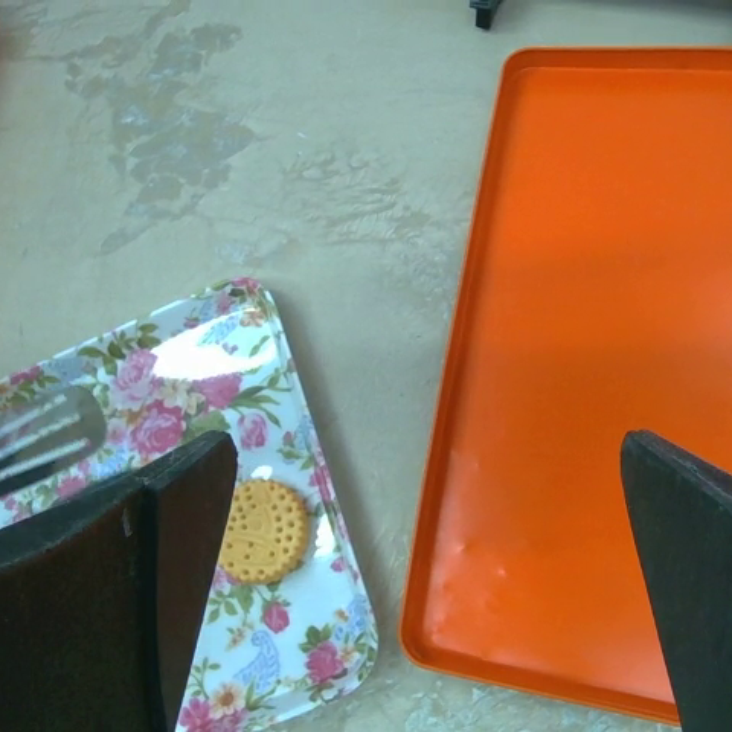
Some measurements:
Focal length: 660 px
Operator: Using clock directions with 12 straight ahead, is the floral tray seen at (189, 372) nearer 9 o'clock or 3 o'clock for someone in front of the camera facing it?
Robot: 3 o'clock
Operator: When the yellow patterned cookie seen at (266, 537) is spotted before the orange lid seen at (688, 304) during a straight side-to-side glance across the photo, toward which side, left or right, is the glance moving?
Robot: Right
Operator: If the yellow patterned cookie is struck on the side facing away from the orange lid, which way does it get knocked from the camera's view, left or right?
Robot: Right
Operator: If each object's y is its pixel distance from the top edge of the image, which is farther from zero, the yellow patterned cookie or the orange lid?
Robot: The yellow patterned cookie
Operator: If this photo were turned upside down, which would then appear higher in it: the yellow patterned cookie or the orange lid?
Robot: The yellow patterned cookie
